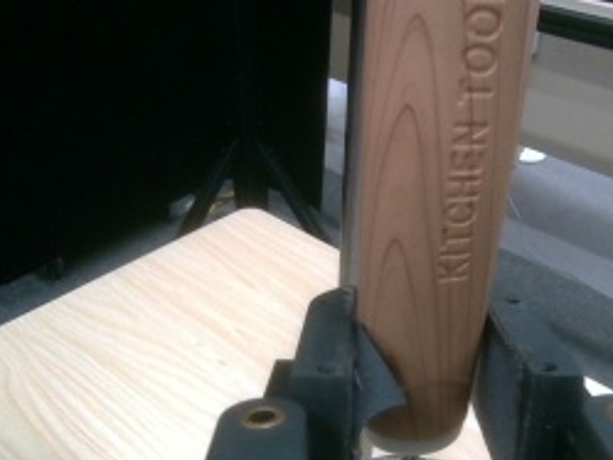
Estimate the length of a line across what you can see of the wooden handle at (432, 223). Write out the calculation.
Physical size ≈ 2.2 cm
Opposite edges: (360, 218), (497, 228)
Size in pixels = √((497 − 360)² + (228 − 218)²) = 137 px
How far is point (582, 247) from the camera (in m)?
2.004
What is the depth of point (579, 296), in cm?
178.0
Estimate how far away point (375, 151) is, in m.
0.083
